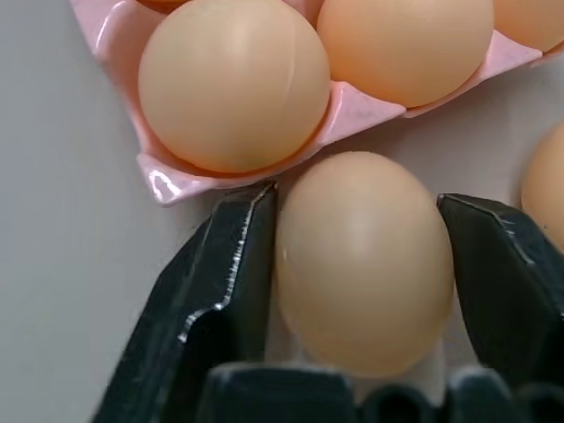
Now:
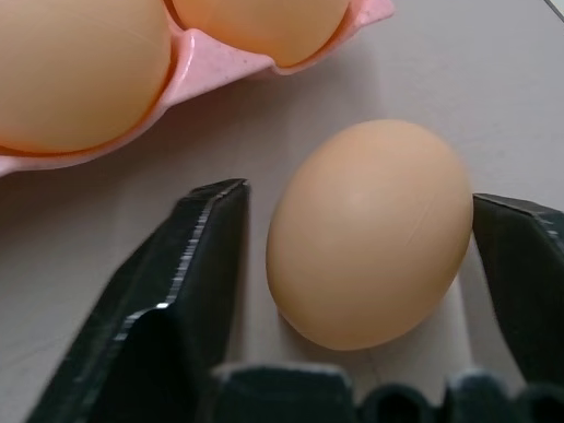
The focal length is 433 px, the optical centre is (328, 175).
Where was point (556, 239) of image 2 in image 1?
on the gripper
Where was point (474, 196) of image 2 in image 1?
on the gripper
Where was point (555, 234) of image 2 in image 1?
on the gripper
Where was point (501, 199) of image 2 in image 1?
on the gripper
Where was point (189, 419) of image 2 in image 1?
on the gripper
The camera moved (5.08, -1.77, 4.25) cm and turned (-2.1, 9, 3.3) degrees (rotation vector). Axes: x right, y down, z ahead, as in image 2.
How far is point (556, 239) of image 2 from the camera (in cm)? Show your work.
Same point in image 1: it moves with the camera, so can't triangulate
Depth by eye ~ 6.8 cm
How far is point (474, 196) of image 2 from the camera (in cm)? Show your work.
Same point in image 1: it moves with the camera, so can't triangulate
Depth by eye ~ 9.7 cm
